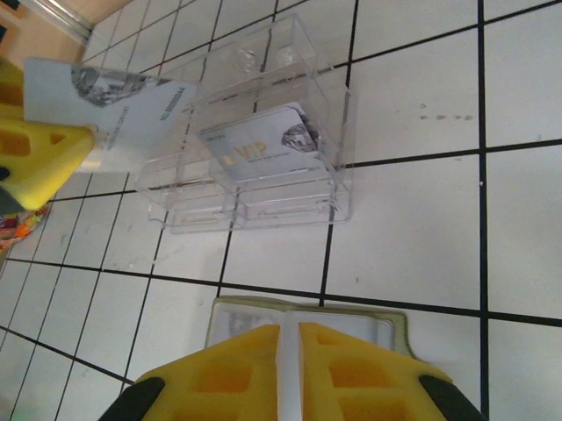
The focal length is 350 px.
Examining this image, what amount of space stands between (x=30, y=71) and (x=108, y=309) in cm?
33.3

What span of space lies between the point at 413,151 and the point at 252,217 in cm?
14.1

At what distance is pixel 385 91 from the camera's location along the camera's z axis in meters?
0.27

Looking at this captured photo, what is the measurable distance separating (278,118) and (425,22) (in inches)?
6.01

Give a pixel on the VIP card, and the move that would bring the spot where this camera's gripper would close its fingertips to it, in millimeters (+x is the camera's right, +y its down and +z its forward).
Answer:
[263,145], offset (-14, -83, 152)

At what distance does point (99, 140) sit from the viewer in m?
0.15

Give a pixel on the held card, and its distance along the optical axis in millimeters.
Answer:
(114,110), 139 millimeters

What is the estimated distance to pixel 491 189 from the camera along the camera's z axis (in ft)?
0.68

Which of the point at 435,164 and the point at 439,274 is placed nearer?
the point at 439,274

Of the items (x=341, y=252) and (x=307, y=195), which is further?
(x=307, y=195)

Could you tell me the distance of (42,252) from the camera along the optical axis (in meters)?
0.52

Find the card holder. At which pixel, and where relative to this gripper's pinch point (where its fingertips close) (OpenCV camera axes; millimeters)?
(241, 320), offset (-31, 46, 168)

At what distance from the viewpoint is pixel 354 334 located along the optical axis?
0.21 m

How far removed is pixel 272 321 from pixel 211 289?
7.9 cm

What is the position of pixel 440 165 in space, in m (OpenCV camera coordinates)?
(0.105, -0.032, 0.228)

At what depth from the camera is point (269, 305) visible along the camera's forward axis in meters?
0.26

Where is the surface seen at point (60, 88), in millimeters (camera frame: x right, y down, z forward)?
(-74, -42, 115)

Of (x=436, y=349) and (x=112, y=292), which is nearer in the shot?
(x=436, y=349)

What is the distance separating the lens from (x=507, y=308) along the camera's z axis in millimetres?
184

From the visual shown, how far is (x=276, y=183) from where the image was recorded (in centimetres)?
29.9
